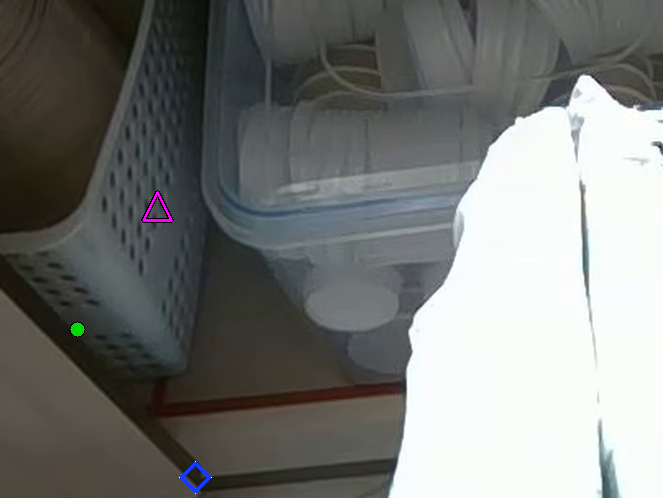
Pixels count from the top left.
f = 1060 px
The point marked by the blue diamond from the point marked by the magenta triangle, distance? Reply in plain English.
Close to 18.0cm.
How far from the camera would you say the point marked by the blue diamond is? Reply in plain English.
It's roughly 72.0cm from the lens.
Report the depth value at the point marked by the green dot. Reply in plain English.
67.3cm.
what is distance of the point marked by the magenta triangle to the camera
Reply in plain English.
It's 69.0cm away.
